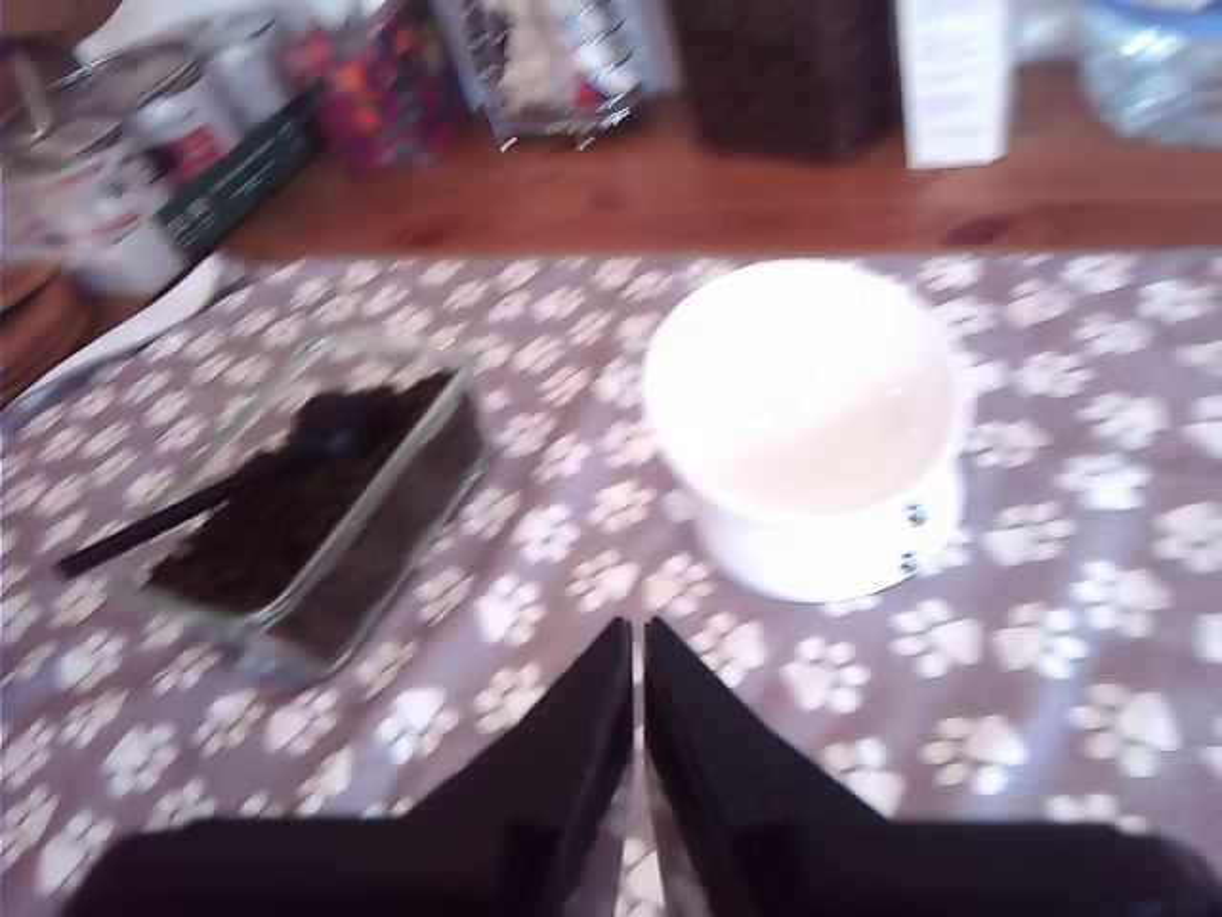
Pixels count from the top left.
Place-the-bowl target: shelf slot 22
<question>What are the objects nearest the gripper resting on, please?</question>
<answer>They are resting on a purplish-brown cloth with a pale paw-print pattern.</answer>
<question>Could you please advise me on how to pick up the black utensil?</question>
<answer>Grip it gently by its handle.</answer>
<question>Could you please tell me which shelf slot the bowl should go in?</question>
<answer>The bowl should go in shelf slot 22.</answer>
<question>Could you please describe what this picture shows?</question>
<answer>A dark gripper points towards a white bowl and a clear container of dark brown granules with a black scoop in it, with various household items in the background.</answer>
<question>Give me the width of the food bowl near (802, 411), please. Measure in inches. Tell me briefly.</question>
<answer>4.9in or so.</answer>
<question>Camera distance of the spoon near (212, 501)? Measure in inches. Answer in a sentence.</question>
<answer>The spoon near (212, 501) sits about 16.7in away.</answer>
